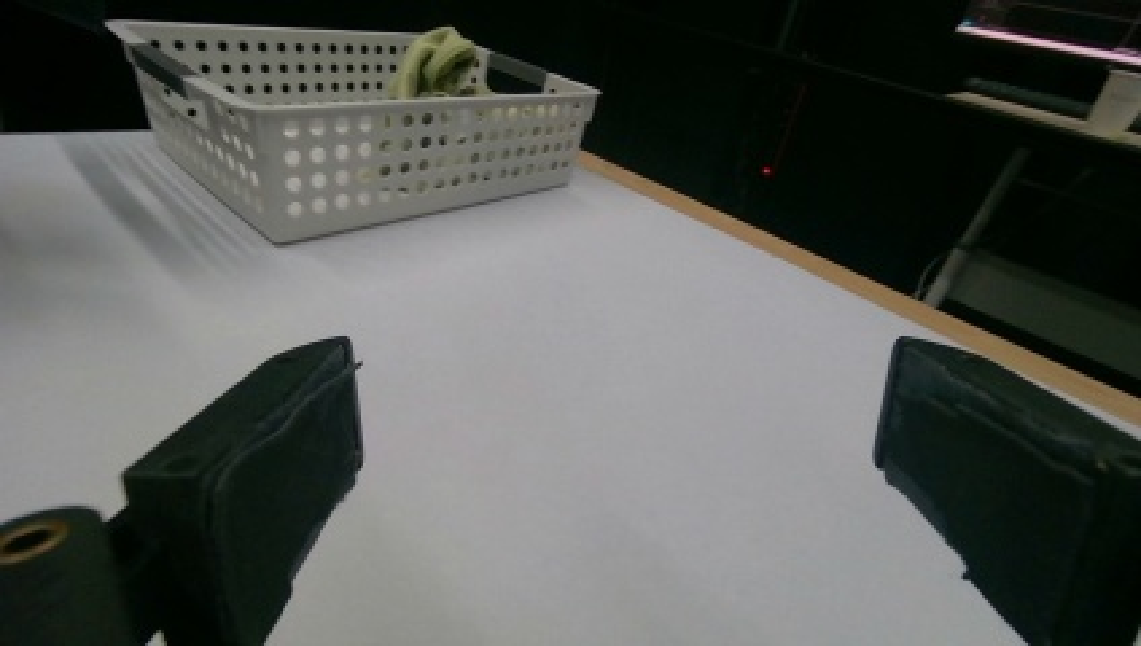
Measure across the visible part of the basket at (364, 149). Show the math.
Actual span ≈ 31.6 cm
Edge pixels: (152, 129), (580, 149)
Span in the image = sqrt((580 - 152)^2 + (149 - 129)^2) = 428 px
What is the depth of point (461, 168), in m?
0.414
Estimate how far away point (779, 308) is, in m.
0.395
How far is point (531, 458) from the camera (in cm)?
23.9
